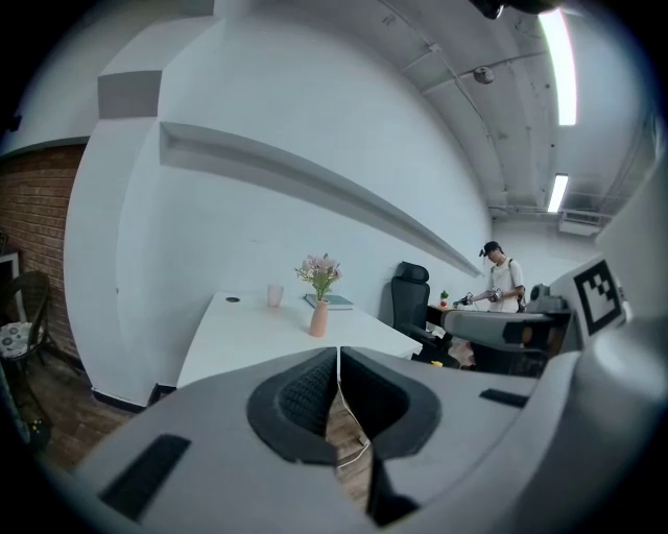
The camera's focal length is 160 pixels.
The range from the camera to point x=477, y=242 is 2.33 m.
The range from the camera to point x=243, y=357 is 0.34 m.
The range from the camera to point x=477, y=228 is 2.28 m.
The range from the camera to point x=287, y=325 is 0.57 m.
